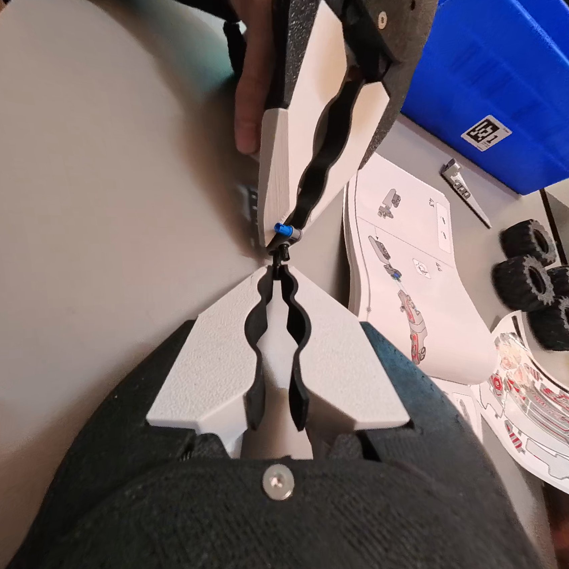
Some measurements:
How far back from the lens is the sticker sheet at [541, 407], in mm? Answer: 245 millimetres from the camera.
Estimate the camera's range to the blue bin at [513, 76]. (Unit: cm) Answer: Maybe 25.4 centimetres.
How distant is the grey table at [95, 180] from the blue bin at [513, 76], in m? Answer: Around 0.348 metres, point to point.
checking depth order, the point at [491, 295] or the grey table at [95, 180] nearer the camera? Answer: The grey table at [95, 180] is the nearer one.
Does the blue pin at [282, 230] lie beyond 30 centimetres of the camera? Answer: No
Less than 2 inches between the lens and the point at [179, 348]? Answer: No
